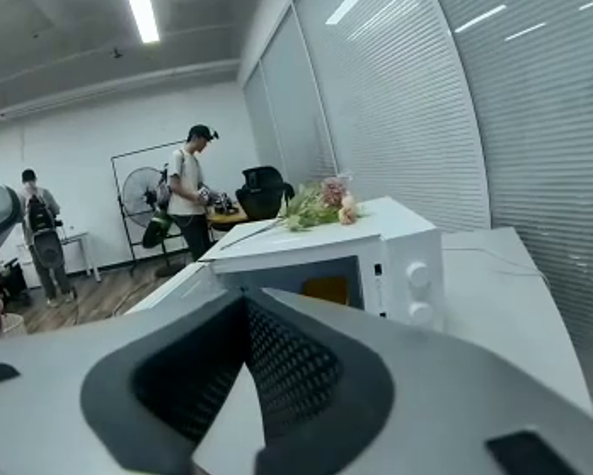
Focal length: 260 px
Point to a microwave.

(379, 252)

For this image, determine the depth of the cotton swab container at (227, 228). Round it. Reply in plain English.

I don't see the cotton swab container anywhere in the frame.

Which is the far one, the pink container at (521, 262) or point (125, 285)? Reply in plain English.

This photo doesn't show any pink container.

